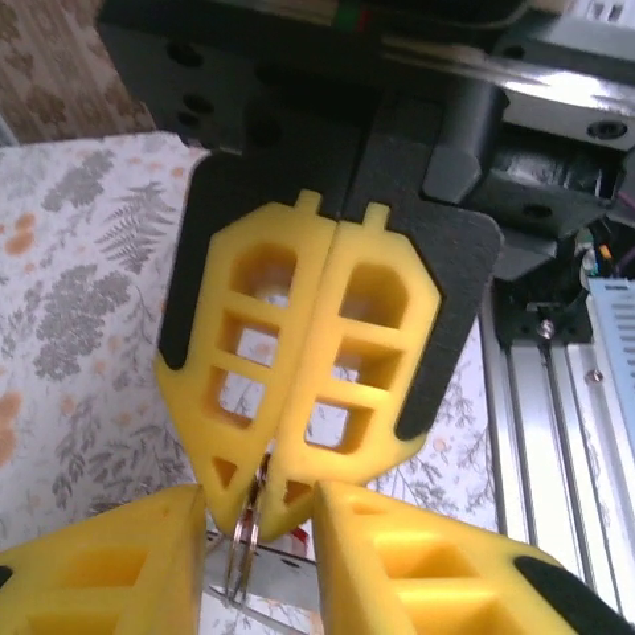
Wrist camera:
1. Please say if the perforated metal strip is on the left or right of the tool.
right
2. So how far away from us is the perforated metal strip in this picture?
approximately 0.414 m
